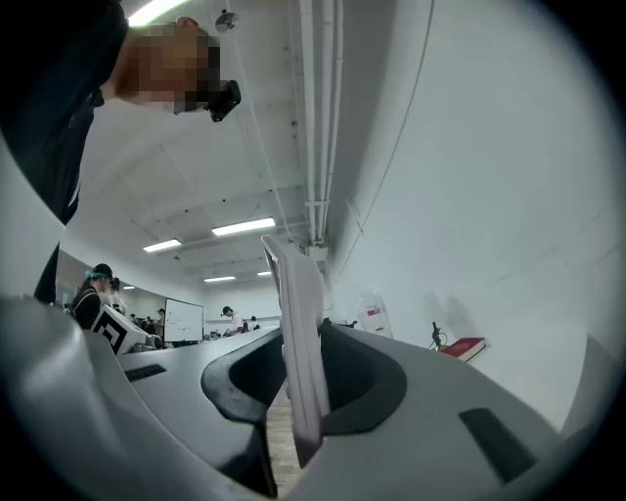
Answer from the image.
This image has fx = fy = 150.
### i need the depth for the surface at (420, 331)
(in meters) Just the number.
0.940

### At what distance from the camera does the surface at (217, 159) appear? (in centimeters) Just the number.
217.3

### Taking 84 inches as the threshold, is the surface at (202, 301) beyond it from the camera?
Yes.

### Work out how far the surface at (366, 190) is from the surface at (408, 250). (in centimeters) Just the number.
91.1

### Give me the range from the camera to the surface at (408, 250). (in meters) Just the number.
1.070

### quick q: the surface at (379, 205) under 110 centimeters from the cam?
No.

